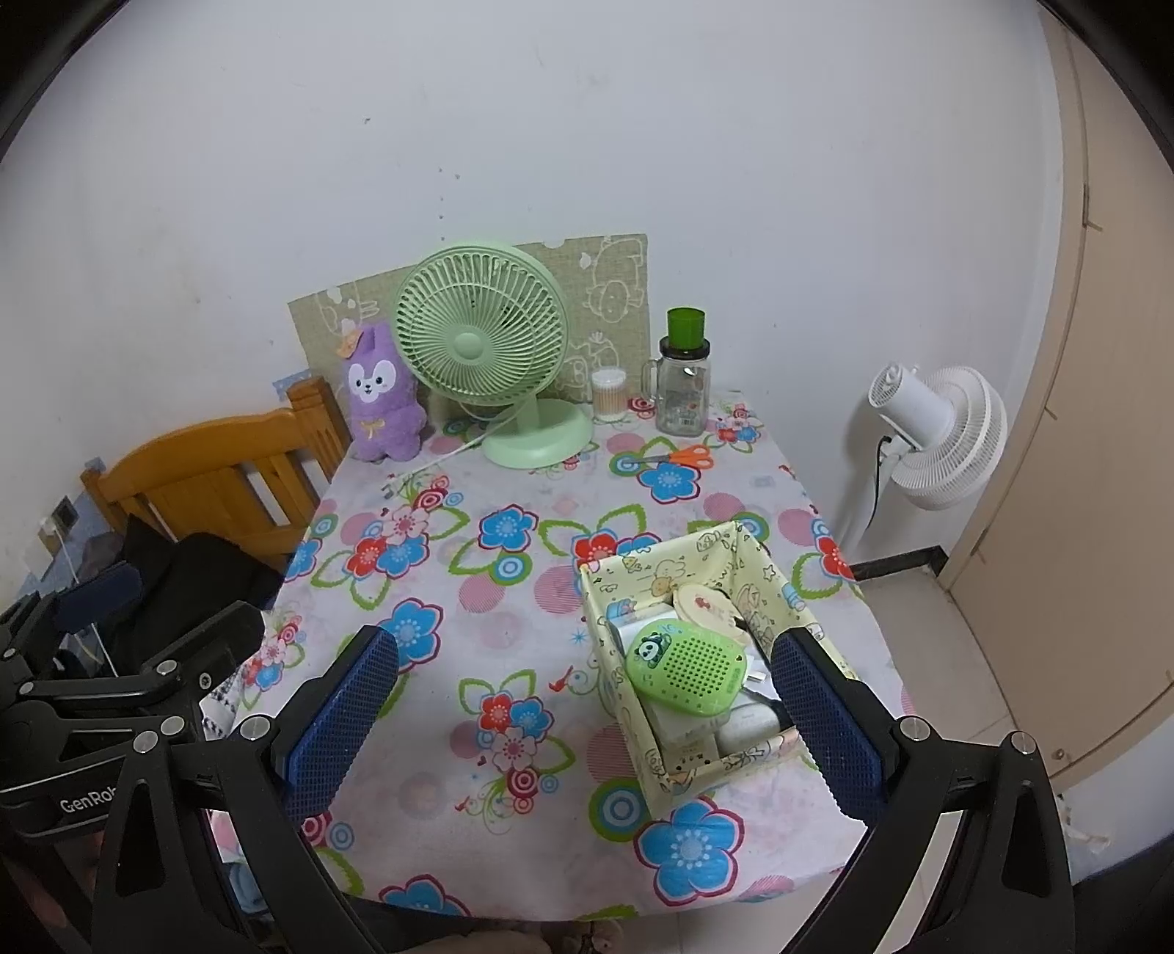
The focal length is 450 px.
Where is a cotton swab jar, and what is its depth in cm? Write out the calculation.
Pixel: (610, 393)
Edges: (609, 366), (609, 422)
Size in the image = 422 − 366 = 56 px
Actual size ≈ 9.1 cm
Distance = focal length × actual size ÷ size in the image = 450 × 9.1 ÷ 56 = 73.1 cm
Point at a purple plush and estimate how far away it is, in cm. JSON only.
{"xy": [382, 397], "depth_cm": 64.4}
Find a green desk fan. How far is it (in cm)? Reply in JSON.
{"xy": [489, 353], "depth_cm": 49.0}
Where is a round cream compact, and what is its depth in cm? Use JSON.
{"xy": [709, 607], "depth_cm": 39.4}
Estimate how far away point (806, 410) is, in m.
0.832
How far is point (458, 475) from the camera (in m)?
0.660
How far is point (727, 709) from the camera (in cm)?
30.2
